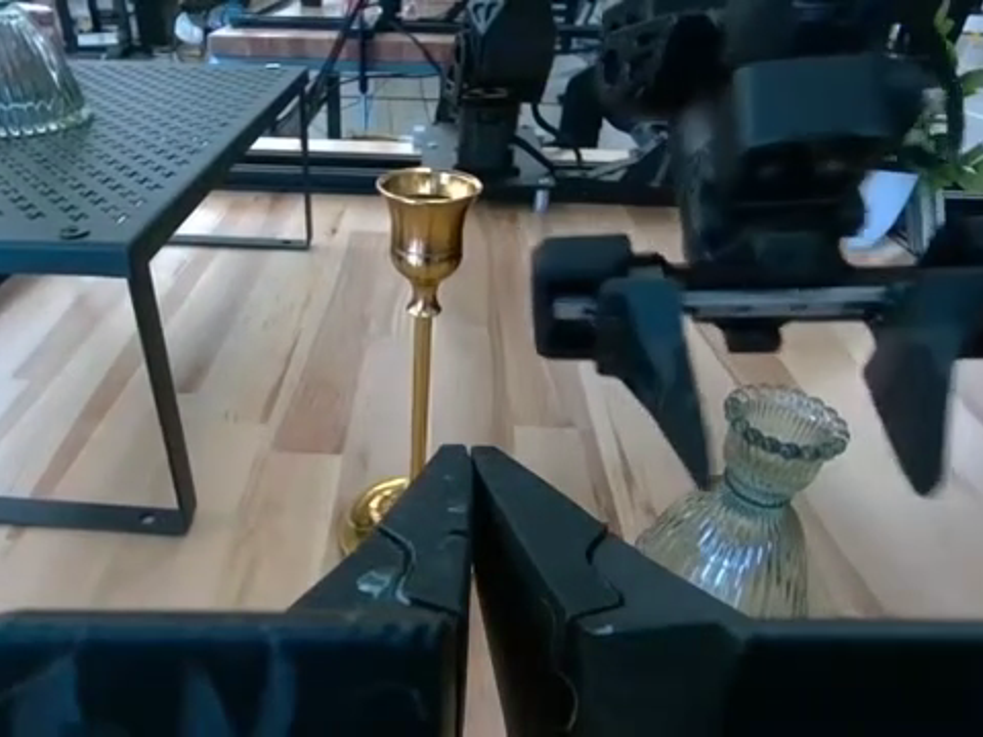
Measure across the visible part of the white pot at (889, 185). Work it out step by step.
Actual size ≈ 6.4 cm
Edges: (869, 246), (892, 172)
Size in the image = √((892 - 869)² + (246 - 172)²) = 77 px
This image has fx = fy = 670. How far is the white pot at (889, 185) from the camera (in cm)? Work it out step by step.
Depth = focal length · actual size / size in the image = 670 · 6.4 / 77 = 55.7 cm
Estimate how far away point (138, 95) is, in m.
0.40
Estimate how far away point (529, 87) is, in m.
0.59
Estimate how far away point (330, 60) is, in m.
1.44
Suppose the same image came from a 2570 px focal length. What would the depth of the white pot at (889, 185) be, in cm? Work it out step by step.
Depth = focal length · actual size / size in the image = 2570 · 6.4 / 77 = 213.6 cm
